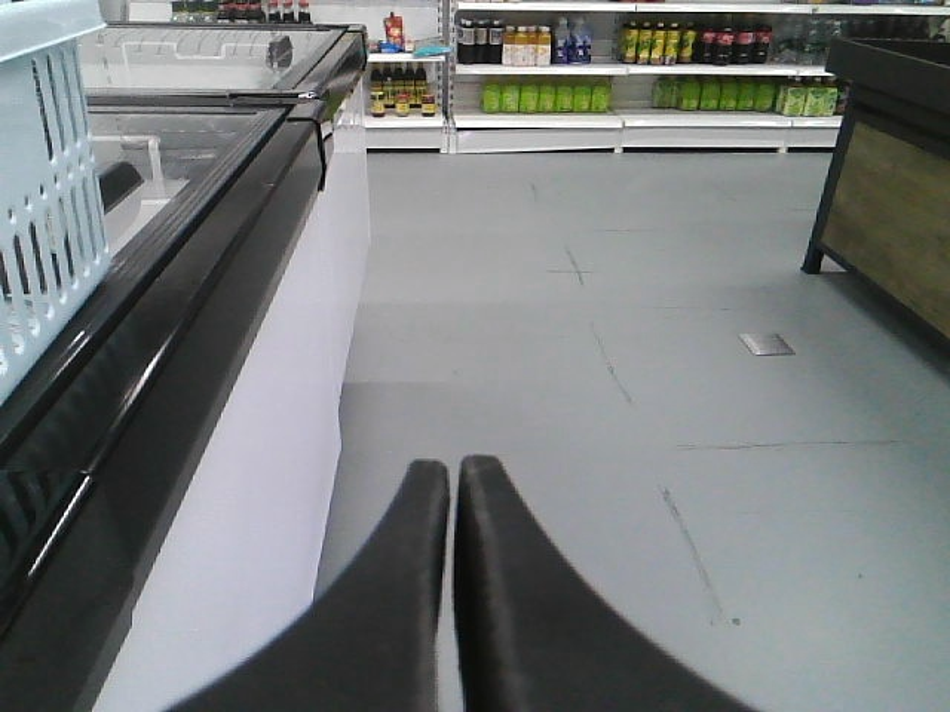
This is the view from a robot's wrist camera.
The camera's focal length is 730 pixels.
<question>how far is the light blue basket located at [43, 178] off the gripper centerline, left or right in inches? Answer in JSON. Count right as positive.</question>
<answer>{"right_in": -7.3}</answer>
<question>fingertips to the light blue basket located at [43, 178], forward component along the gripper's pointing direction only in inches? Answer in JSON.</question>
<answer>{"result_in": 9.5}</answer>
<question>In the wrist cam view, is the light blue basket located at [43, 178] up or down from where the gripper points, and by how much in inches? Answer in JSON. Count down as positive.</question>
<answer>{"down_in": -0.3}</answer>
